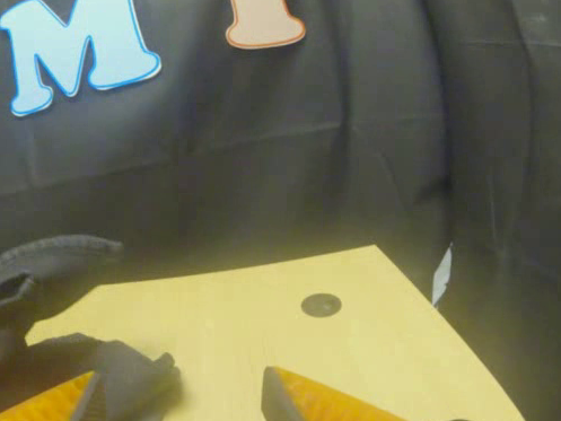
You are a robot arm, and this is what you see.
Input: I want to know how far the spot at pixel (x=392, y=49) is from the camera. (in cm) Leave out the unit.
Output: 62.8
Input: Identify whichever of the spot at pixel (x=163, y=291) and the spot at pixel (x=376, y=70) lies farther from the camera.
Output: spot at pixel (x=376, y=70)
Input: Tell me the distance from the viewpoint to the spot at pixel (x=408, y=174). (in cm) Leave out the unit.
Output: 70.8
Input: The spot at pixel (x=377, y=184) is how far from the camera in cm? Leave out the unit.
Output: 72.4
